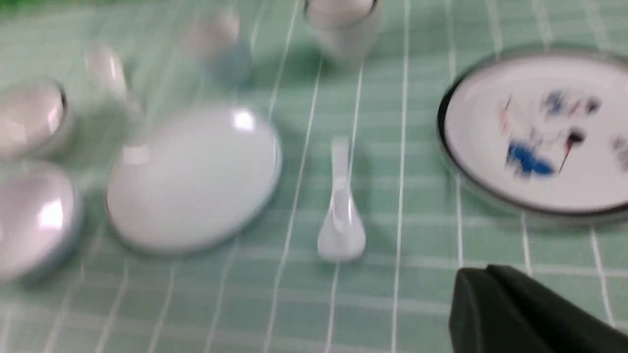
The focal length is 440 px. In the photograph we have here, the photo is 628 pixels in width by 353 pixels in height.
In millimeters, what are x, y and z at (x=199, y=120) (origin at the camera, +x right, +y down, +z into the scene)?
(-131, -68, 473)

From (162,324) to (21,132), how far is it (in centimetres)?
31.3

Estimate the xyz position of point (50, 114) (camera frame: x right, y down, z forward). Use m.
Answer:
(-0.311, -0.080, 0.511)

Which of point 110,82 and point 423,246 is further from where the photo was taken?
point 110,82

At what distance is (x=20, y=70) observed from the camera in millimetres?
638

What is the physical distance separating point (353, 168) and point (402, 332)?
0.154 meters

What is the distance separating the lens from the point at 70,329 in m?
0.377

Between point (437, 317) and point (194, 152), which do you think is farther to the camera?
point (194, 152)

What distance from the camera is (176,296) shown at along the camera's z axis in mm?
374

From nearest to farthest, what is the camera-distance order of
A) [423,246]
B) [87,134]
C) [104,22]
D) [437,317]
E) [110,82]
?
[437,317]
[423,246]
[87,134]
[110,82]
[104,22]

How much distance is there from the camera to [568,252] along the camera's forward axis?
1.075 feet

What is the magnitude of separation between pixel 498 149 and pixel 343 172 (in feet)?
0.440

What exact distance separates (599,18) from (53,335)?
0.592 meters

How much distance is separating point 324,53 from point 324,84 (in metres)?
0.052

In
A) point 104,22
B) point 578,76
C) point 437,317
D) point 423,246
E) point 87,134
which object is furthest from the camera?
point 104,22

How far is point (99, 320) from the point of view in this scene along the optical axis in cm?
37.7

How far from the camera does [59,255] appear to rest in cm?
42.3

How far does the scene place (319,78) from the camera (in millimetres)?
491

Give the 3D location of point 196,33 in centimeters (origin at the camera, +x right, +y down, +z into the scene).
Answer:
(-16.0, -19.1, 56.4)

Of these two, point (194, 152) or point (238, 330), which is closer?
point (238, 330)

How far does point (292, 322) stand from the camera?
13.44 inches

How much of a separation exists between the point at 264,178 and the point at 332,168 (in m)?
0.063

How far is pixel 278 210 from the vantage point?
1.313 feet
